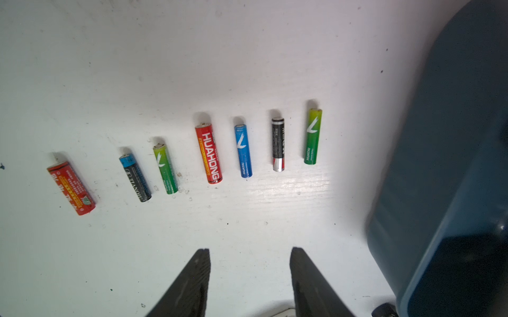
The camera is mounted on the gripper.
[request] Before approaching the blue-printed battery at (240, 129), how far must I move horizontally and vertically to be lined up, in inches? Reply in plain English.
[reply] For the TCP to aim directly at the blue-printed battery at (240, 129), the required in-plane correction is 0.4in left and 1.7in up.
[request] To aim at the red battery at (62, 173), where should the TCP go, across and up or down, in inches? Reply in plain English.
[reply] Aligning the claw with the red battery at (62, 173) in the gripper frame takes 6.4in left and 0.3in up.
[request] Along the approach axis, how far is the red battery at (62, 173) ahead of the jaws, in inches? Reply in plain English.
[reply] Ignoring sideways offset, the red battery at (62, 173) is ahead of the fingertips along the approach axis by 2.7in.
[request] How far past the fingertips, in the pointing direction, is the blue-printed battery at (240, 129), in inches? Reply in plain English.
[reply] The fingertips would draw even with the blue-printed battery at (240, 129) after a forward move of 2.9in.
